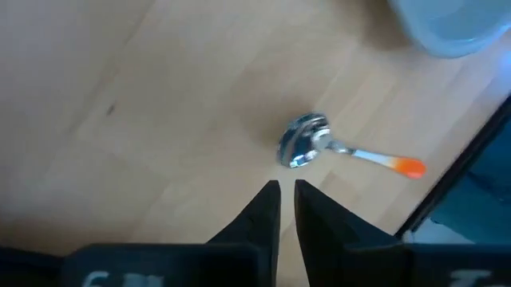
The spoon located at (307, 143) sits 0.052 meters from the gripper's fingertips.
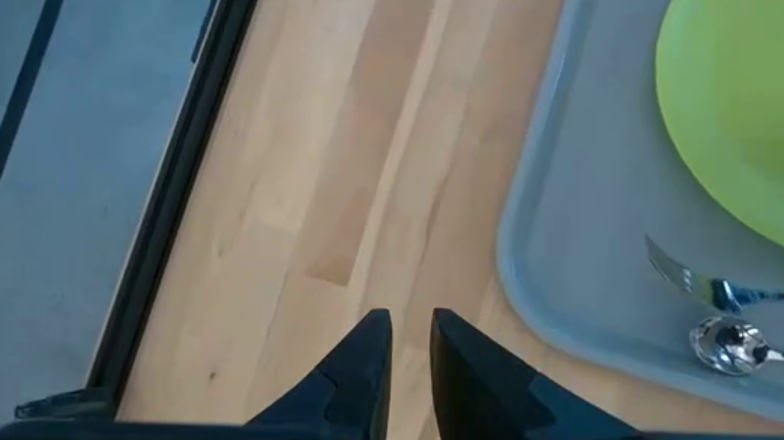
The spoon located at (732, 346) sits 0.275 meters from the gripper's fingertips.
